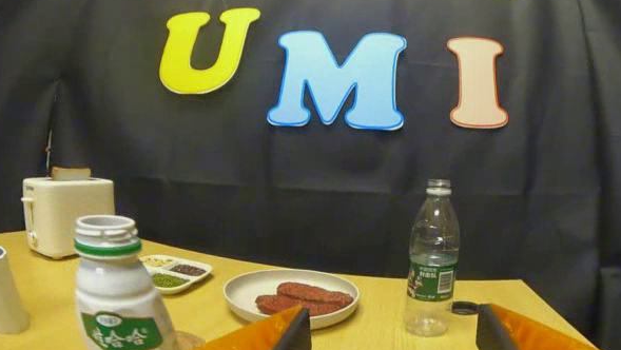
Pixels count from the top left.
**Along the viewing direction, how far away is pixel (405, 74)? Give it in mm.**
That's 783 mm.

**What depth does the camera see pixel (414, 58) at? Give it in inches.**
I'd estimate 30.7 in.

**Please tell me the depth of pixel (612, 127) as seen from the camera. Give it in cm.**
I'd estimate 60.8 cm.

